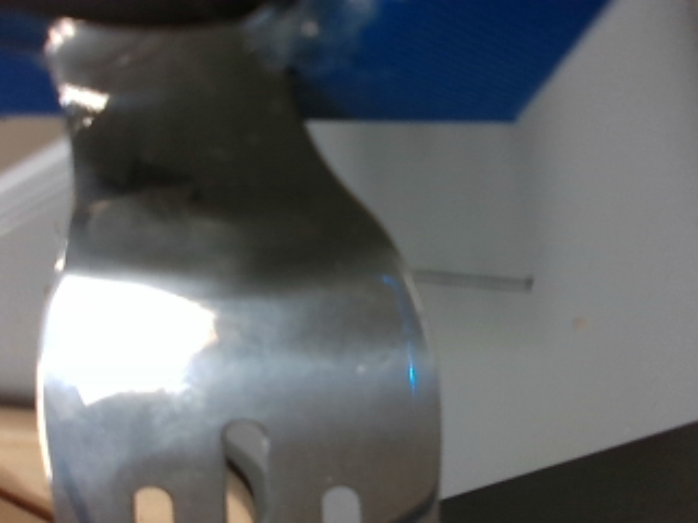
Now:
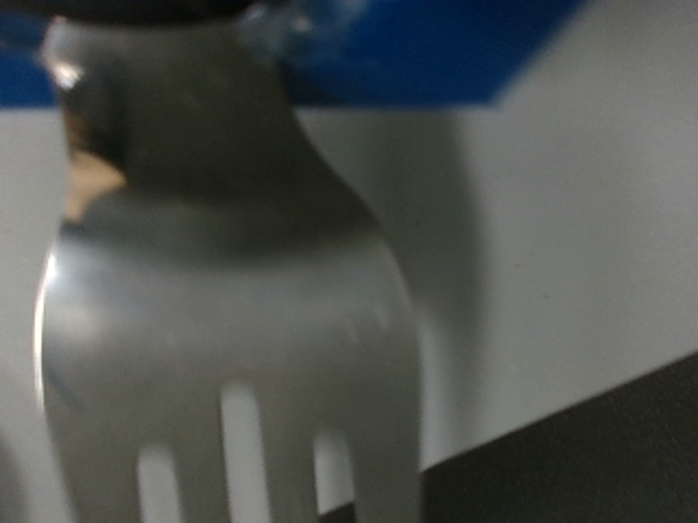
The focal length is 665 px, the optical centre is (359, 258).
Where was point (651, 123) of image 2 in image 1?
[598, 369]
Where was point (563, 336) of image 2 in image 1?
[551, 441]
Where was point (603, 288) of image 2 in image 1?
[571, 424]
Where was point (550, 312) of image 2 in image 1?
[546, 433]
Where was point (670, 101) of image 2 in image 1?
[607, 362]
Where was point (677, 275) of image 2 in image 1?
[605, 420]
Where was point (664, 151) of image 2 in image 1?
[603, 379]
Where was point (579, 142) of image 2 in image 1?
[566, 375]
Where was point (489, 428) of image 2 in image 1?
[511, 474]
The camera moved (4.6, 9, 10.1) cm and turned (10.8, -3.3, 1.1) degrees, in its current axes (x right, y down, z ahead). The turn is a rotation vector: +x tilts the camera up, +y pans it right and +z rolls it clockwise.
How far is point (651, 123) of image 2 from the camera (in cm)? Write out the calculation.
Match in image 1: (598, 369)
Lens distortion: small
Corrected for the turn = (598, 369) rotated by (-10.8, 3.3, -1.1) degrees = (660, 503)
Shift in y = 503 - 123 = 380 px
Pixels from centre = 503 - 258 = 245 px
Depth = (focal length * move down - pixels from centre * move ahead) / shift = (665 * 9 - 245 * 10.1) / 380 = (5985 - 2474.5) / 380 = 3510.5 / 380 = 9.2 cm
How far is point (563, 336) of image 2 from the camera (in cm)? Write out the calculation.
Match in image 1: (551, 441)
Lens distortion: small
Corrected for the turn = (551, 441) rotated by (-10.8, 3.3, -1.1) degrees = (615, 586)
Shift in y = 586 - 336 = 250 px
Pixels from centre = 586 - 258 = 328 px
Depth = (focal length * move down - pixels from centre * move ahead) / shift = (665 * 9 - 328 * 10.1) / 250 = (5985 - 3312.8) / 250 = 2672.2 / 250 = 10.7 cm
